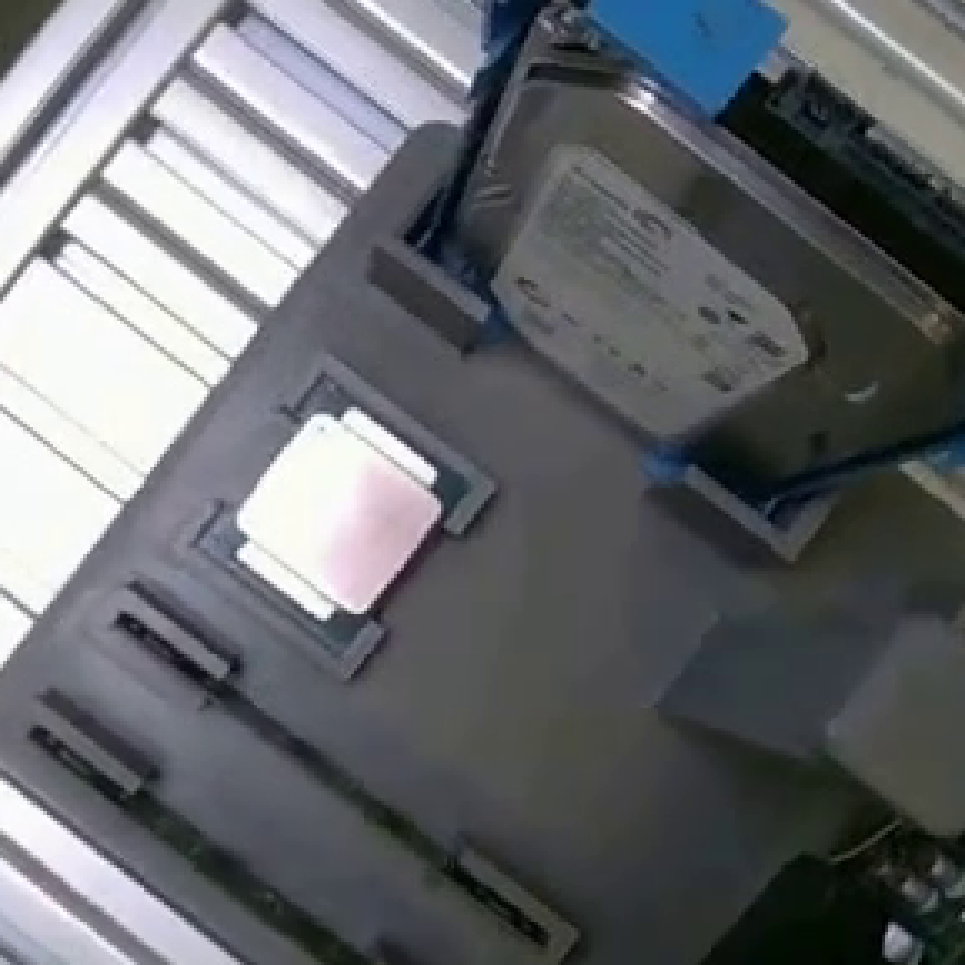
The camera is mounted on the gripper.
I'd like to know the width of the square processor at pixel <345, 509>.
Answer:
43 mm
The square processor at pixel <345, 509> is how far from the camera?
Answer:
336 mm
